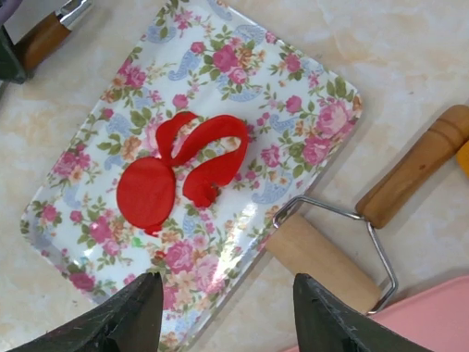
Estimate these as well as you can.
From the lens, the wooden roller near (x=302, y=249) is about 0.315m away.
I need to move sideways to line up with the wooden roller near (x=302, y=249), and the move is 0.057m right.
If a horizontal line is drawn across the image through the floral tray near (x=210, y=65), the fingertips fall below it.
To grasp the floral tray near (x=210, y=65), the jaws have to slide left.
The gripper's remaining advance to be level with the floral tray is 0.278m.
